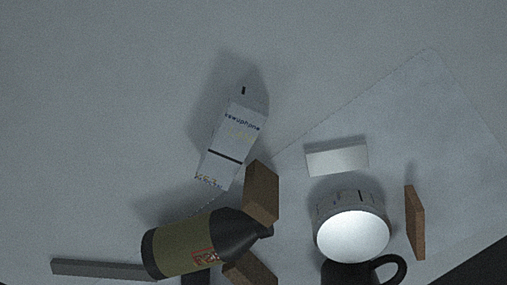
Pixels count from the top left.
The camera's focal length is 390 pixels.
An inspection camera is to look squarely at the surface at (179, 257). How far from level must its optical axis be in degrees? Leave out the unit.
71
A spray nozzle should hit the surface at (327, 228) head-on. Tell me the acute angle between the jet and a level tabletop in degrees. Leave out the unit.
89
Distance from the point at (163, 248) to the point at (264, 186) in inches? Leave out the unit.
5.2
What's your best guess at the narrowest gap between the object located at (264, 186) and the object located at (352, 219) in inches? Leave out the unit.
2.2
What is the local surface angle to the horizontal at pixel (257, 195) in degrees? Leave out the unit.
90
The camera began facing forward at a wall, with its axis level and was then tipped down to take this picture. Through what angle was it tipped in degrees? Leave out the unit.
59
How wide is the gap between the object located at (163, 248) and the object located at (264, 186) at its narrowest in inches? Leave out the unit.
0.6
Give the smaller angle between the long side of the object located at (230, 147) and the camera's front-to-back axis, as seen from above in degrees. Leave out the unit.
20
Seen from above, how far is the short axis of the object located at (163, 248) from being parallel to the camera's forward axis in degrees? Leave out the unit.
23
